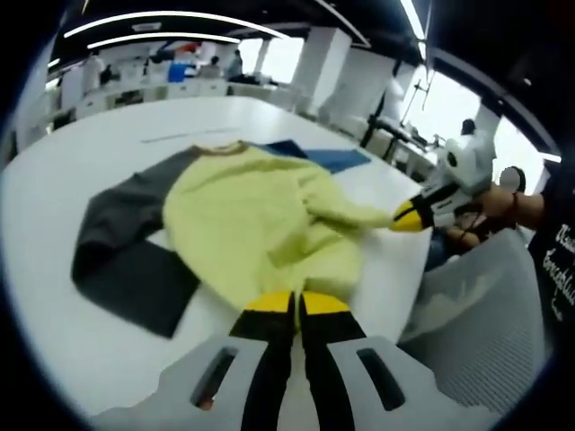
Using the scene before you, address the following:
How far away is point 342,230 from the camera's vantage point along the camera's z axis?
0.860 feet

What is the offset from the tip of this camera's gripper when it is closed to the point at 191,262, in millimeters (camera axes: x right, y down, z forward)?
(-89, -4, 24)

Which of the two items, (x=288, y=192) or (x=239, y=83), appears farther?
(x=239, y=83)

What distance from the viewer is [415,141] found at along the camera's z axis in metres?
0.64

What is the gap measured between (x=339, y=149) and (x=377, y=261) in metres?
0.45

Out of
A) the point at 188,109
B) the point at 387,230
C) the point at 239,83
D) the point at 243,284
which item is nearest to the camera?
the point at 243,284

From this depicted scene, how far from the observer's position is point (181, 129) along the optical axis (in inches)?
16.03

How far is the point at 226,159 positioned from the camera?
0.32 meters

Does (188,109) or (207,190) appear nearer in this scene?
(207,190)

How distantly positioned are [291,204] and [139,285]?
8.01 inches

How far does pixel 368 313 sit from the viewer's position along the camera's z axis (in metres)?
0.17

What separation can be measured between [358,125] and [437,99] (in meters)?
2.35

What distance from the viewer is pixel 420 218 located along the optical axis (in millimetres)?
218

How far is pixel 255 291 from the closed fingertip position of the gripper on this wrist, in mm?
36

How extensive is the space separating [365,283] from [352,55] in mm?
5478

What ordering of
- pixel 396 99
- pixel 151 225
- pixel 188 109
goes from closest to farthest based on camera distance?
pixel 151 225 → pixel 188 109 → pixel 396 99

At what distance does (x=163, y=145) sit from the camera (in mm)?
324

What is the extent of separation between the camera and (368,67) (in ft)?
11.39

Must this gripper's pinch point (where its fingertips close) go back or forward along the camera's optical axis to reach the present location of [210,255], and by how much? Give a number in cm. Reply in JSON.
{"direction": "forward", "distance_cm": 3.5}

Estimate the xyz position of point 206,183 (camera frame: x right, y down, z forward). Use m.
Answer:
(-0.127, -0.039, 0.252)

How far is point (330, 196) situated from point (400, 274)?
0.16 metres

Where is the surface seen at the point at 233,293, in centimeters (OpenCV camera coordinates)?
(-4.9, 6.6, 13.6)

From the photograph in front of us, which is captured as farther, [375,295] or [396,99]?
[396,99]

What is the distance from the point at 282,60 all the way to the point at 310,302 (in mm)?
5959

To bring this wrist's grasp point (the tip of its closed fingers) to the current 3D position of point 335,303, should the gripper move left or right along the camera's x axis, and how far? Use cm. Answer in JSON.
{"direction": "right", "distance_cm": 2.5}

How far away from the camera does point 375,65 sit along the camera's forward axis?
334.9 centimetres

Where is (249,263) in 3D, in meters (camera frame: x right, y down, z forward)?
(-0.040, 0.047, 0.163)
